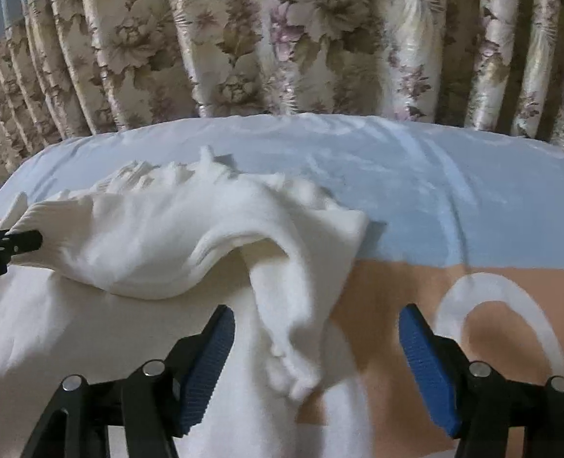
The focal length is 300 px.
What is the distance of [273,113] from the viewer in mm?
655

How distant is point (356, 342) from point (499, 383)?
11.0cm

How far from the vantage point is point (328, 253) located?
0.641 feet

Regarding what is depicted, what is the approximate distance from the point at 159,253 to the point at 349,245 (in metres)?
0.132

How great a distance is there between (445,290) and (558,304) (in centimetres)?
9.8

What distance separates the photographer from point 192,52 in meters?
0.522

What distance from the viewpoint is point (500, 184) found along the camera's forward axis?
0.243 m

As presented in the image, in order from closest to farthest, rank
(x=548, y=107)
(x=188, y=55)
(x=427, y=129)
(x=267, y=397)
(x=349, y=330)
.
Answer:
(x=267, y=397) → (x=349, y=330) → (x=427, y=129) → (x=548, y=107) → (x=188, y=55)

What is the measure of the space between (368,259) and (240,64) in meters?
0.554

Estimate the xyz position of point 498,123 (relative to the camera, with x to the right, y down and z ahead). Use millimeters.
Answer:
(383, -194, 414)

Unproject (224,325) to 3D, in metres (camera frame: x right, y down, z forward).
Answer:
(-0.022, 0.036, 0.107)

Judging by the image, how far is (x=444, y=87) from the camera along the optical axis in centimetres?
43.6

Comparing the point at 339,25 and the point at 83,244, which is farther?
the point at 339,25

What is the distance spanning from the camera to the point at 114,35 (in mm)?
488

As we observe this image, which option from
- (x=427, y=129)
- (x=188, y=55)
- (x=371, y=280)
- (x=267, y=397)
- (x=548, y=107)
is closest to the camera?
(x=267, y=397)

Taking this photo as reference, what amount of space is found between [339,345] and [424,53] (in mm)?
447

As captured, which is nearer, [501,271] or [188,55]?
[501,271]

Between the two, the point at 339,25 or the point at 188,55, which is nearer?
the point at 339,25

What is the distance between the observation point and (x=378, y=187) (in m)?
0.262

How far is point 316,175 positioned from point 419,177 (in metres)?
0.099

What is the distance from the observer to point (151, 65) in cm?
59.6

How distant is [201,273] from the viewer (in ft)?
0.638

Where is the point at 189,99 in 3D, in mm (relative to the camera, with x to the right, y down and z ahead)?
(-245, -333, 704)
